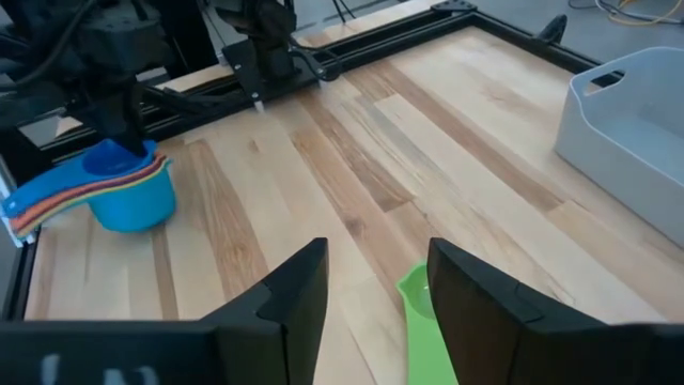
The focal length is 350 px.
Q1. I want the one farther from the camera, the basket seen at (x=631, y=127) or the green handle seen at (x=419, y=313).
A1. The basket

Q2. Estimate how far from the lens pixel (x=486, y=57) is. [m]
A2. ~0.55m

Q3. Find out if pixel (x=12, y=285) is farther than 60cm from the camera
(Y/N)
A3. N

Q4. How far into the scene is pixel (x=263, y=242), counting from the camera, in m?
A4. ~0.36m

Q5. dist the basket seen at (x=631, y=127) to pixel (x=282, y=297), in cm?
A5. ~49cm

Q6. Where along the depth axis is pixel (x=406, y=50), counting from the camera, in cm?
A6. ~60cm

